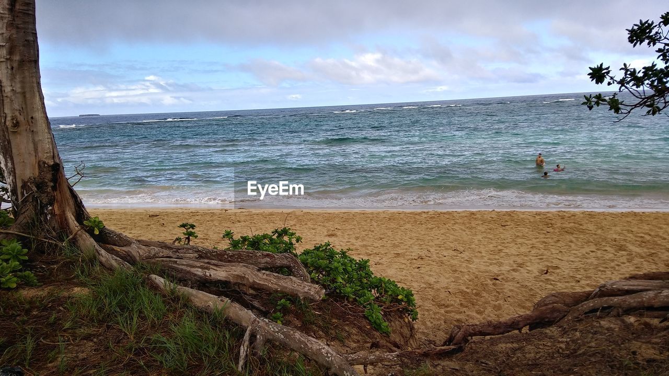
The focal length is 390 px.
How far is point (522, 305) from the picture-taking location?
19.7 feet

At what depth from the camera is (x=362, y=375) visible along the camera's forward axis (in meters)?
3.12

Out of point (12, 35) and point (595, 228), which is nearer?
point (12, 35)

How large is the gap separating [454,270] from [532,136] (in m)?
27.7

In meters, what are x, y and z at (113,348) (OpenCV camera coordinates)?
(-1.49, 1.08, 2.63)

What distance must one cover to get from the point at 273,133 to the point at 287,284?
139 feet

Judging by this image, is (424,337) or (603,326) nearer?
(603,326)

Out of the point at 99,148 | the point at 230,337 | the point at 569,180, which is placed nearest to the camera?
the point at 230,337

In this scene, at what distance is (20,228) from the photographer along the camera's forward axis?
11.0 feet

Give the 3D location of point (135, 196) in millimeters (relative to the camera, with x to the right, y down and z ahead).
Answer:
(-7927, 343, 15492)

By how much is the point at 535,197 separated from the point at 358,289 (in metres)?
11.6

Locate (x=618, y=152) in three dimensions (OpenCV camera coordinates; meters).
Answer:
(15.57, -1.97, 21.41)

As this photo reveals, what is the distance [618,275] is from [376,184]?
10424 mm

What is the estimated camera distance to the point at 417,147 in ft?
91.5

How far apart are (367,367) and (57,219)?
3083mm

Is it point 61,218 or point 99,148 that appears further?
point 99,148

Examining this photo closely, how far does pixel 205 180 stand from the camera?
18.1m

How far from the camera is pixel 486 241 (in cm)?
877

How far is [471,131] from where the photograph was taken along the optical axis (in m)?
37.3

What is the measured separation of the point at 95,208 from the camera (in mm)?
13258

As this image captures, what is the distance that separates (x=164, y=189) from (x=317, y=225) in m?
9.29

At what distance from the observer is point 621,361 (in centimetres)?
297

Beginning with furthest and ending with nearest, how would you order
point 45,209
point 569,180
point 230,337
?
point 569,180
point 45,209
point 230,337
